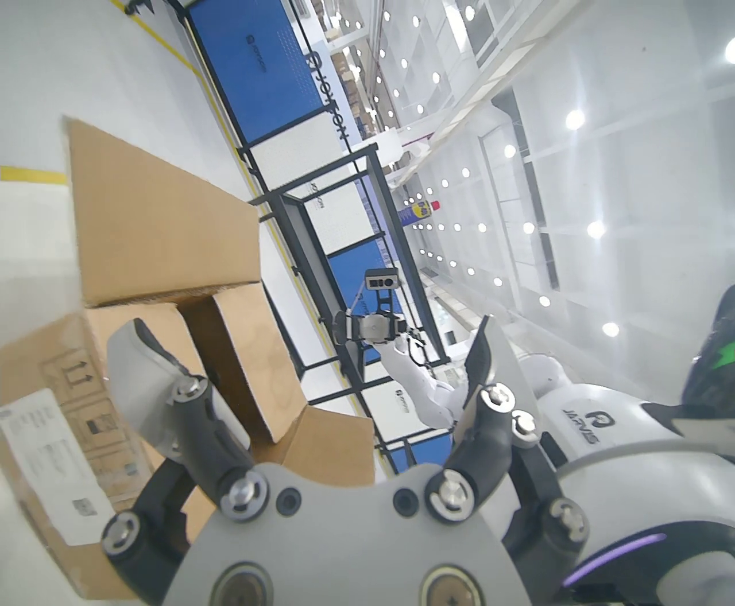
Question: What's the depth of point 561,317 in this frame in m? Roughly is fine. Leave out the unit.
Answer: 4.9

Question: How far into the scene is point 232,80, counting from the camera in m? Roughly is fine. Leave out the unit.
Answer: 2.7

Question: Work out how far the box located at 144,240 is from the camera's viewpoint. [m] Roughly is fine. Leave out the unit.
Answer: 0.2

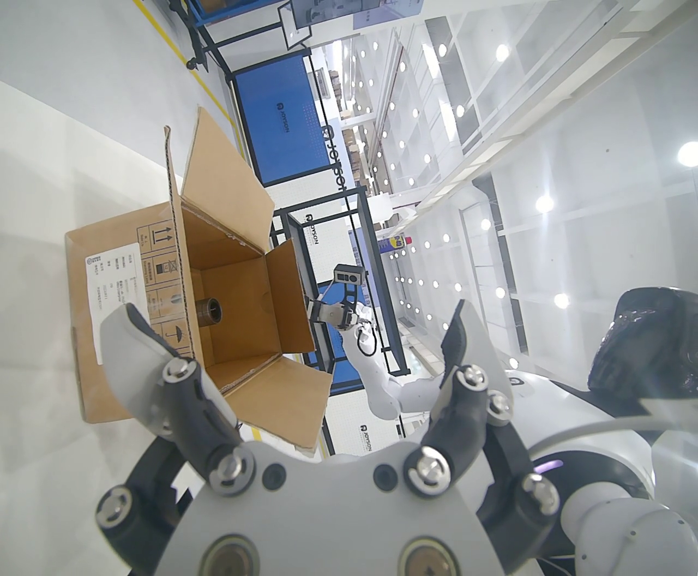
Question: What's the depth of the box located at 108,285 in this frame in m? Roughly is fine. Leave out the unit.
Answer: 0.3

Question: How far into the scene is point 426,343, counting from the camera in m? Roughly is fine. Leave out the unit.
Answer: 6.4

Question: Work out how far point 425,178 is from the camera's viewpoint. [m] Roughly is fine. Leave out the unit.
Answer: 5.6

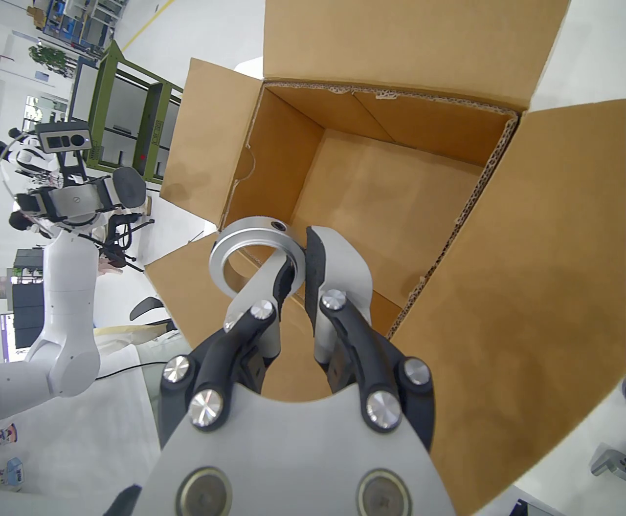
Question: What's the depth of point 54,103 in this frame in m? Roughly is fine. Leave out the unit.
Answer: 3.8

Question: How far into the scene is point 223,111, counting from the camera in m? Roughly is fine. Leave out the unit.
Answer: 0.3

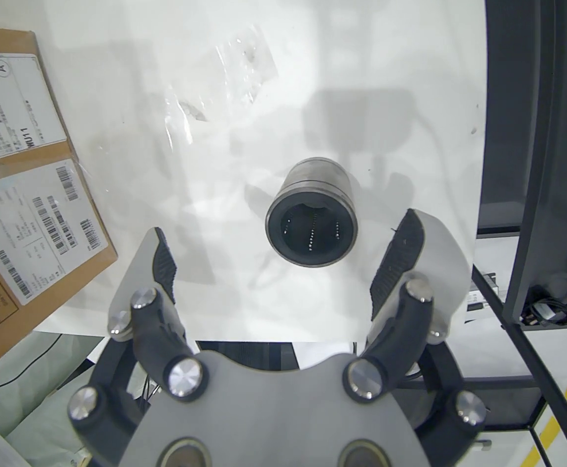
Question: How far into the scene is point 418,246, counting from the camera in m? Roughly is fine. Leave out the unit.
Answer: 0.1

